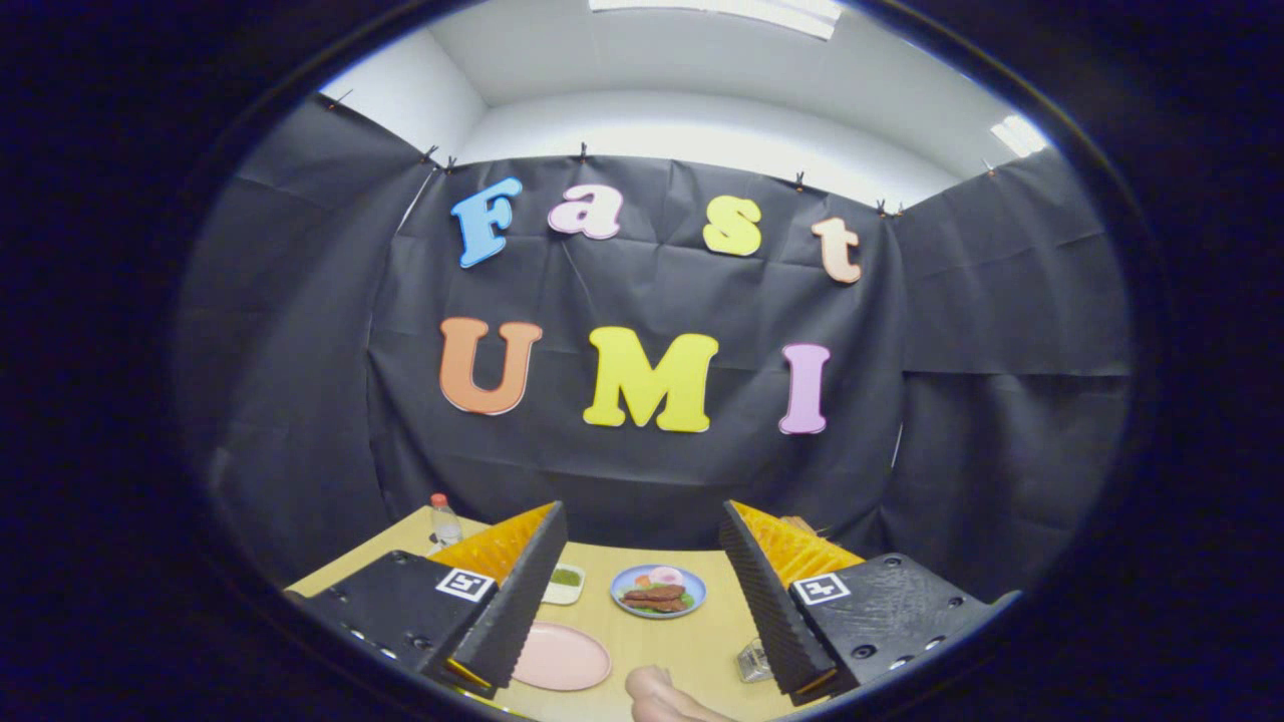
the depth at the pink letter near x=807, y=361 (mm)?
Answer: Approx. 893 mm.
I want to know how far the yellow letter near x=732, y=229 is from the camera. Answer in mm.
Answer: Approx. 939 mm.
